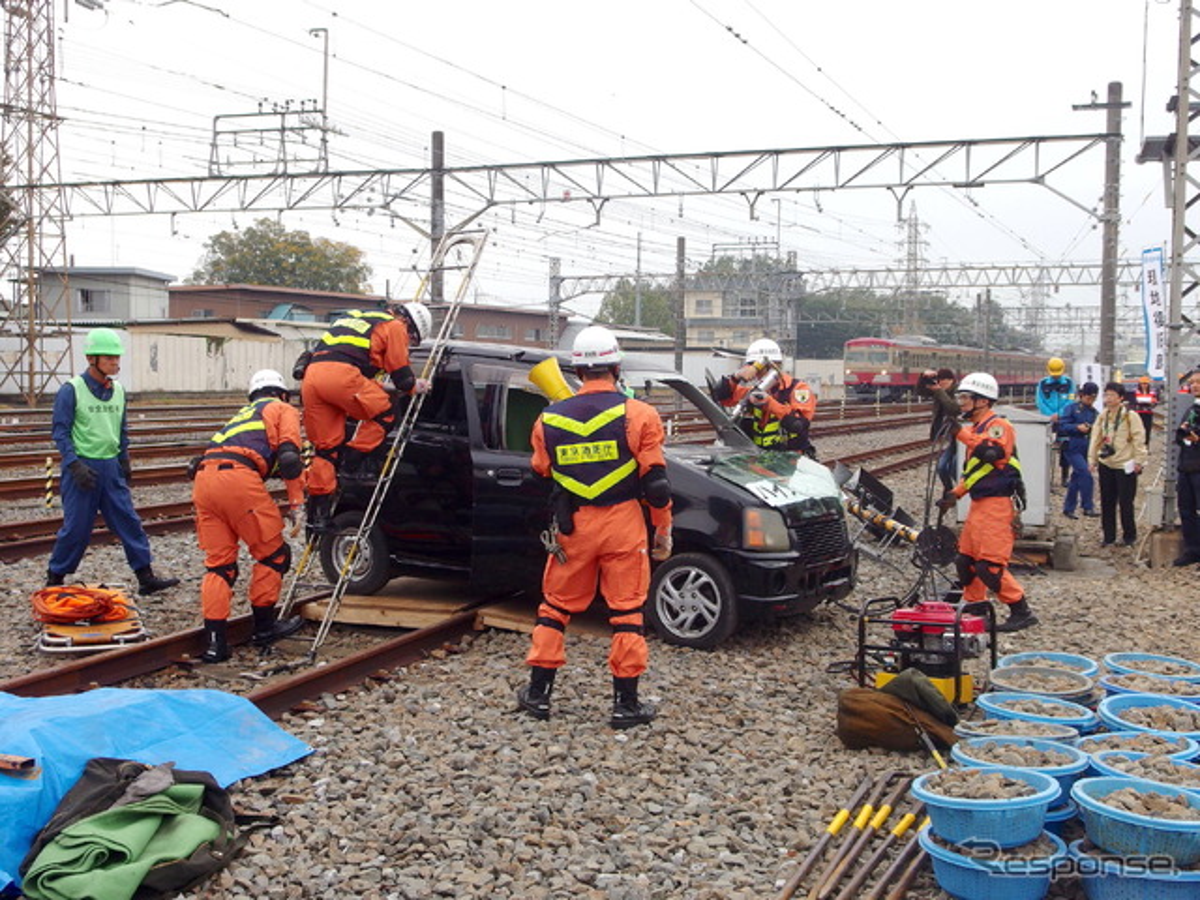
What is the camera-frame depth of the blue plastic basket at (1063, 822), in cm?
427.0
